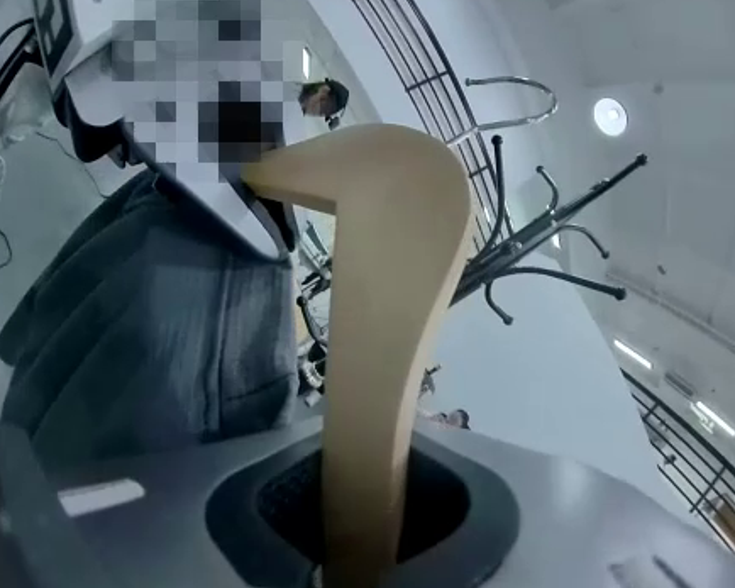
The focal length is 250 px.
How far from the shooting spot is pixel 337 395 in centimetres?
7.4

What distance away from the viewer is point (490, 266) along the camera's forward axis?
0.445m

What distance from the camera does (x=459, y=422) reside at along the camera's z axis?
2359 mm

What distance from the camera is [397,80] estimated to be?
2711 millimetres

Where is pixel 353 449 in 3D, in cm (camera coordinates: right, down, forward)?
(-0.5, 4.7, 7.0)

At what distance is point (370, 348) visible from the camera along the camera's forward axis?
3.03 inches

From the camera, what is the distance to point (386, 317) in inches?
3.10

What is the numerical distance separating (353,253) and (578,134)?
16.876 feet

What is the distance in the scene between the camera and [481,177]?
135.33 inches

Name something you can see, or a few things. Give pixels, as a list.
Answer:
- white ceiling (720, 44)

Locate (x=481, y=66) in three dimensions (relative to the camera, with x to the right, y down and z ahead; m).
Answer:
(1.619, -3.296, 2.709)

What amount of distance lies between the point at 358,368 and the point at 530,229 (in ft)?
1.687

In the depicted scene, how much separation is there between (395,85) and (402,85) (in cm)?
9.7

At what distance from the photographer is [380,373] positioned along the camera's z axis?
0.245ft
